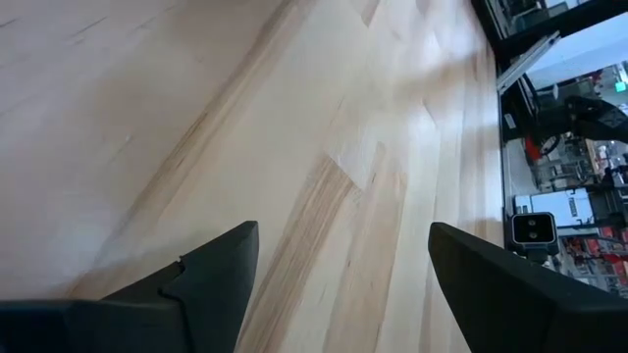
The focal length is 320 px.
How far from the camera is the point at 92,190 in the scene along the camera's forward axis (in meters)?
0.09

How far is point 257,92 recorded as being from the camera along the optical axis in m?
0.15

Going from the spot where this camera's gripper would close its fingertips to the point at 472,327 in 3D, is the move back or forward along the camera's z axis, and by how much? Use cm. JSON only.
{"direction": "back", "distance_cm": 2.7}

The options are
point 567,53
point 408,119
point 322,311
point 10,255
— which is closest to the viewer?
point 10,255

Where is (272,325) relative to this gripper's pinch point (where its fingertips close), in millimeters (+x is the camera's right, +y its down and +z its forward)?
(-28, 40, 17)

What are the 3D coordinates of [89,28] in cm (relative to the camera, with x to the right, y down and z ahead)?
(-7.4, -4.8, 10.2)

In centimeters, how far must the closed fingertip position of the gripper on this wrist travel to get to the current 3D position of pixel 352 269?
6.8

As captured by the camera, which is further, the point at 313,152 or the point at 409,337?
the point at 409,337

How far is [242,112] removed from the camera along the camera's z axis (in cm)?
14.0

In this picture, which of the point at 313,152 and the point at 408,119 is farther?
the point at 408,119

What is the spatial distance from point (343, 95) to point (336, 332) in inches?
5.39

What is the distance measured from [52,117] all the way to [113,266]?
46 millimetres

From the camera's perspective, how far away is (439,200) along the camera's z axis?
27.3 cm

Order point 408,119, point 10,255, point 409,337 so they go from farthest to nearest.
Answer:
point 408,119 > point 409,337 > point 10,255

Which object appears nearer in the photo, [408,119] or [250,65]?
[250,65]

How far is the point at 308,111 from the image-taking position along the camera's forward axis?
0.17 meters

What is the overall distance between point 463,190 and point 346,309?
21.9 centimetres

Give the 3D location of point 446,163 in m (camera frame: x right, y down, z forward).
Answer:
(0.127, -0.014, 0.309)

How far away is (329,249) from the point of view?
160mm

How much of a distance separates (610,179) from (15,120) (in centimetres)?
351.4

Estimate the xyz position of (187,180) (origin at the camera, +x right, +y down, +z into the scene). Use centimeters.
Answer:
(-4.7, 0.1, 11.5)

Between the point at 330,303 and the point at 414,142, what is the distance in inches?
6.36

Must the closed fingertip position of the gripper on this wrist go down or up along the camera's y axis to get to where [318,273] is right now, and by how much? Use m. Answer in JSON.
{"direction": "down", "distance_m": 0.027}

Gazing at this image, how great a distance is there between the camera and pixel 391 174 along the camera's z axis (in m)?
0.22

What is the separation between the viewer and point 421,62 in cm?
32.1

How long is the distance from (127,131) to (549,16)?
710 mm

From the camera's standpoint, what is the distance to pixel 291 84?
168 mm
